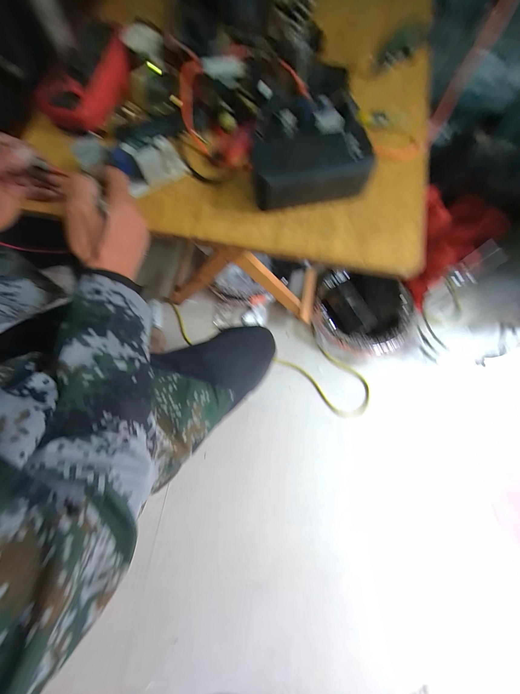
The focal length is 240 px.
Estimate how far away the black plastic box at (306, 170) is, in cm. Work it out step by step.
Endpoints: (252, 176), (375, 161)
Real size ~ 17.7 cm
Size in the image = sqrt((375 - 252)**2 + (176 - 161)**2) = 124 px
Distance = focal length * real size / size in the image = 240 * 17.7 / 124 = 34.3 cm
